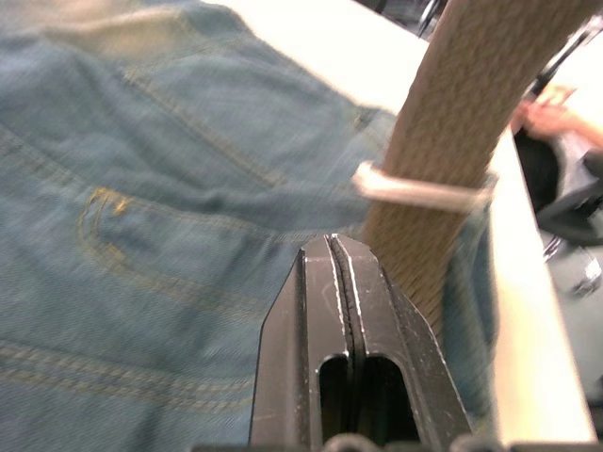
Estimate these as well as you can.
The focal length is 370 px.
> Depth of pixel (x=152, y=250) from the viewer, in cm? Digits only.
17.2
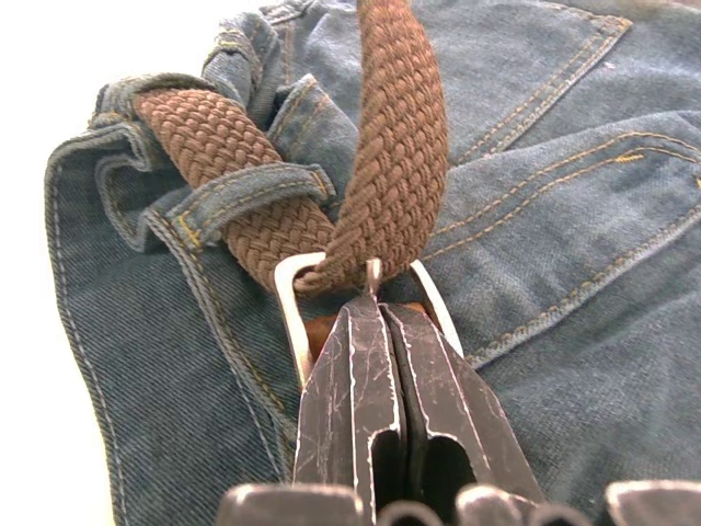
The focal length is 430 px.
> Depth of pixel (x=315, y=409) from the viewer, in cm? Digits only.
6.3
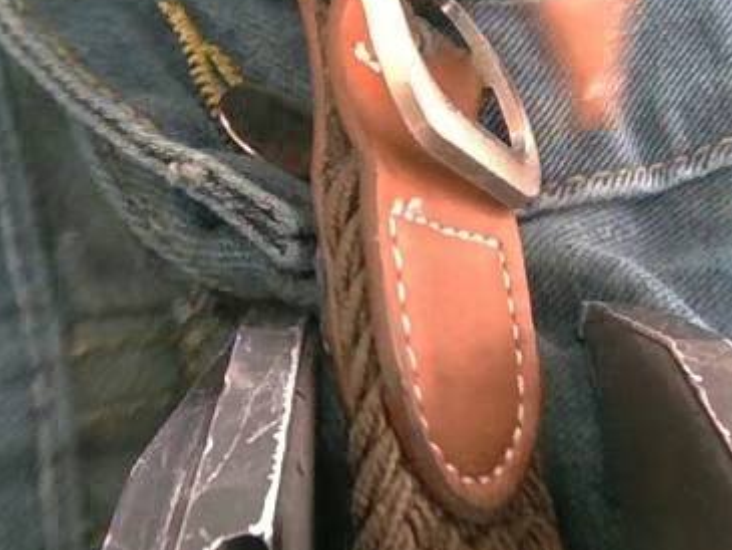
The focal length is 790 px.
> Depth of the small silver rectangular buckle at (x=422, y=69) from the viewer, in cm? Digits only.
8.1
